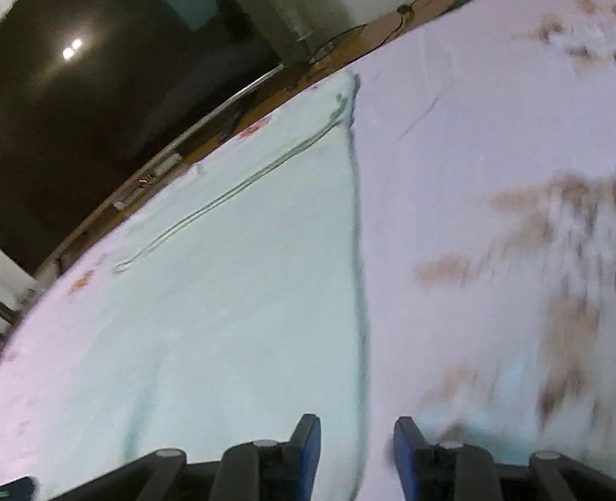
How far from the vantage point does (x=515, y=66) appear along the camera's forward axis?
0.356 meters

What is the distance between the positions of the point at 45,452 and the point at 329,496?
1.266ft

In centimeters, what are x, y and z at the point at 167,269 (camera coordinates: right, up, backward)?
(-15.8, -1.8, -48.2)

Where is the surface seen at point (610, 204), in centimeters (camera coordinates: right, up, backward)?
(15.6, 3.1, -19.3)

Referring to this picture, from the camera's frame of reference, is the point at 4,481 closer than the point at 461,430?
No

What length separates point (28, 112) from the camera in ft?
3.600

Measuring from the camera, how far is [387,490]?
160 mm

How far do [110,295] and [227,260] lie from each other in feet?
0.865

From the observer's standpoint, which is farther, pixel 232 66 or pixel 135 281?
pixel 232 66

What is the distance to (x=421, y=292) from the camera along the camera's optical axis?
23.0cm

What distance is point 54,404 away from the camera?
0.454 meters

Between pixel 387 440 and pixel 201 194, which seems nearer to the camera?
pixel 387 440

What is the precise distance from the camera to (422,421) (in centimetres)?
17.7

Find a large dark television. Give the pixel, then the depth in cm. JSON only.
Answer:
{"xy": [89, 91], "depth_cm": 108.5}

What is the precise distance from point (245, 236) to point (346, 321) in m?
0.186

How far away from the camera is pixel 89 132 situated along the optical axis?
3.812 feet

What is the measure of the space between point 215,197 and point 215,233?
0.097 m

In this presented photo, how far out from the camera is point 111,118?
1.146 m
